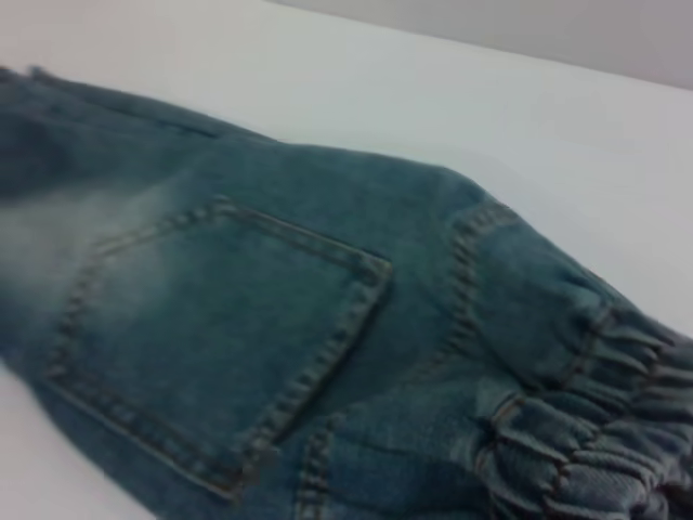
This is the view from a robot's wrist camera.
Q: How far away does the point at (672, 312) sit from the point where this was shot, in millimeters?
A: Approx. 266 mm
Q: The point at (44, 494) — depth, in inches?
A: Approx. 11.1 in
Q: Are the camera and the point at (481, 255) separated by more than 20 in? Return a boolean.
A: False
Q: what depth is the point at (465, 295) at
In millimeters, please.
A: Approx. 258 mm
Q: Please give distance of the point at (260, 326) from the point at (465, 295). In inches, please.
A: Approx. 3.4 in
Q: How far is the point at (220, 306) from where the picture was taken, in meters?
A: Approx. 0.289 m
